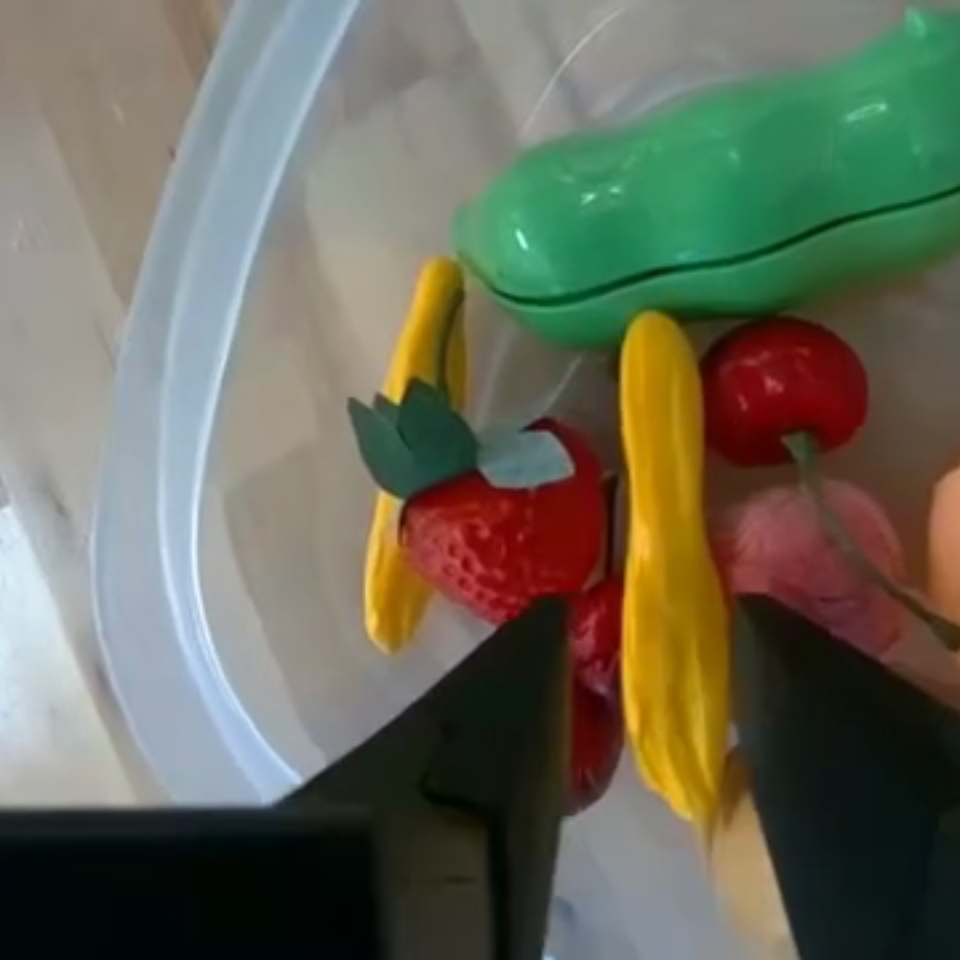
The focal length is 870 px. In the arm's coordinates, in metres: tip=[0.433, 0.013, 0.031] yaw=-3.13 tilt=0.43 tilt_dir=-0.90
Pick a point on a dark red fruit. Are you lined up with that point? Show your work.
Dark red fruit: pixel (596, 612)
Spot straight below the gripper: (667, 638)
Offset right in the picture ≈ -0.011 m
Offset up in the picture ≈ 0.002 m
Picture right, in the arm's axes = (cos(yaw), sin(yaw)) = (cos(-3.13), sin(-3.13)) = (-1.000, -0.012)
Picture up, in the arm's axes = (-sin(yaw), cos(yaw)) = (0.012, -1.000)
Move = offset right × picture right + offset up × picture up = -0.011 × (-1.000, -0.012) + 0.002 × (0.012, -1.000) = (0.011, -0.002) m
Target = tip + move = (0.433, 0.013) + (0.011, -0.002) = (0.444, 0.011) m
Distance to move = √(0.011² + (-0.002)²) = 0.011 m
Lined up (within 0.02 m)? 0.011 < 0.02, so yes
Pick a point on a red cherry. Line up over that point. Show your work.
Red cherry: pixel (780, 372)
Spot straight below the gripper: (667, 638)
Offset right in the picture ≈ 0.013 m
Offset up in the picture ≈ 0.034 m
Picture right, in the arm's axes = (cos(yaw), sin(yaw)) = (cos(-3.13), sin(-3.13)) = (-1.000, -0.012)
Picture up, in the arm's axes = (-sin(yaw), cos(yaw)) = (0.012, -1.000)
Move = offset right × picture right + offset up × picture up = 0.013 × (-1.000, -0.012) + 0.034 × (0.012, -1.000) = (-0.013, -0.034) m
Target = tip + move = (0.433, 0.013) + (-0.013, -0.034) = (0.420, -0.021) m
Distance to move = √((-0.013)² + (-0.034)²) = 0.036 m
Lined up to begin with (within 0.02 m)? 0.036 ≥ 0.02, so no
